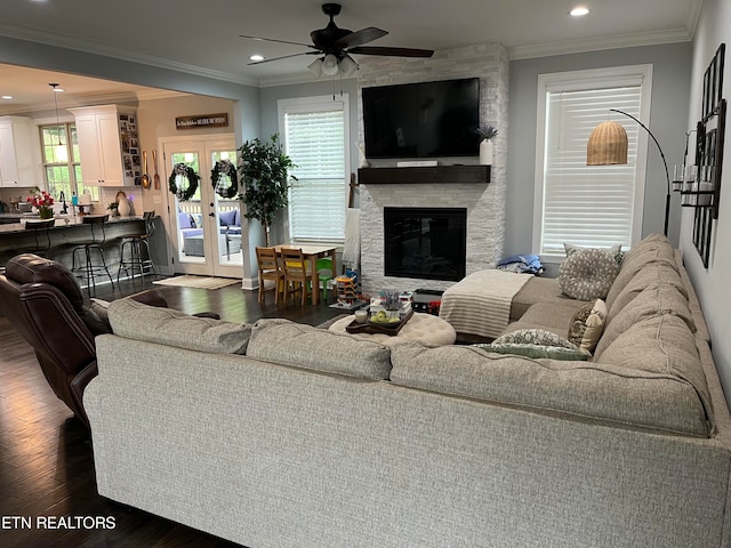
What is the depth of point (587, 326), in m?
2.73
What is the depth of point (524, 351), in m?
1.86
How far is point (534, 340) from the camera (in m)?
2.03
